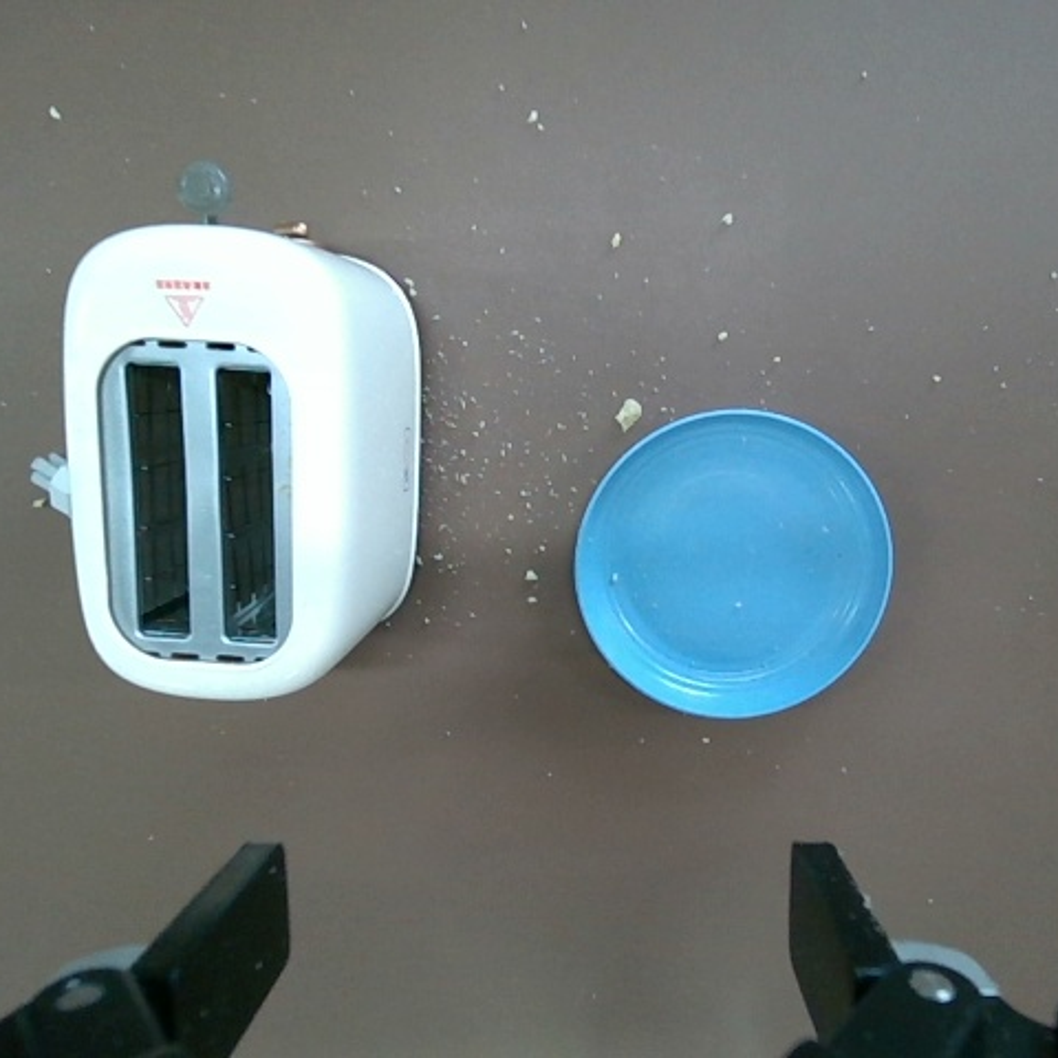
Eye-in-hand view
**I need to know which of the white toaster and the blue plate is farther from the camera.**
the blue plate

**The blue plate: how wide in centimetres?**
roughly 19.8 cm

